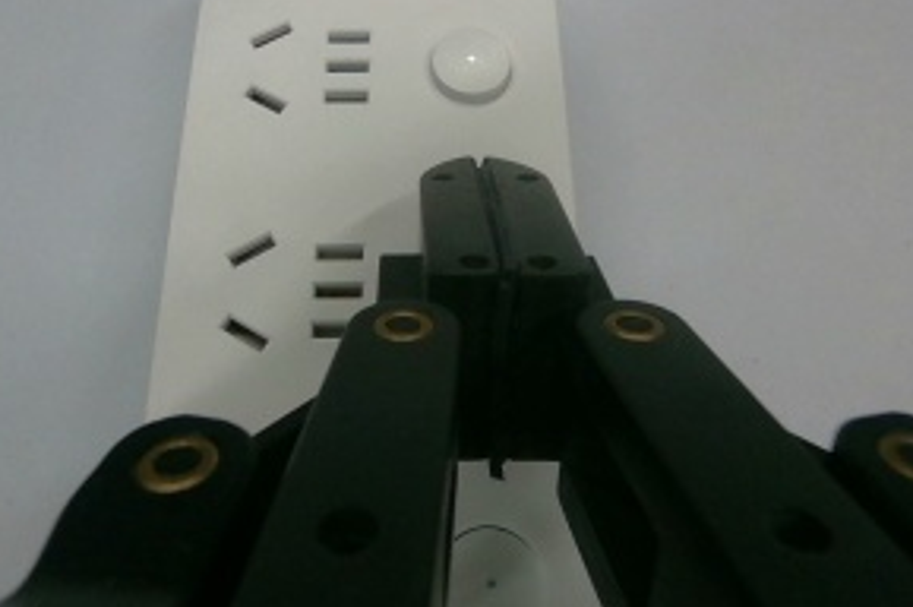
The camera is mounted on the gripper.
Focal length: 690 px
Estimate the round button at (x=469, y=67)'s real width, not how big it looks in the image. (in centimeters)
My estimate is 1.5 cm.
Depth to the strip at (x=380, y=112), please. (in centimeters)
12.5 cm, roughly.
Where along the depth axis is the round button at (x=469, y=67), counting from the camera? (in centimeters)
Roughly 12.6 cm from the viewpoint.
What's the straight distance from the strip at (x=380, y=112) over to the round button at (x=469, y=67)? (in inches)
I get 0.7 in.
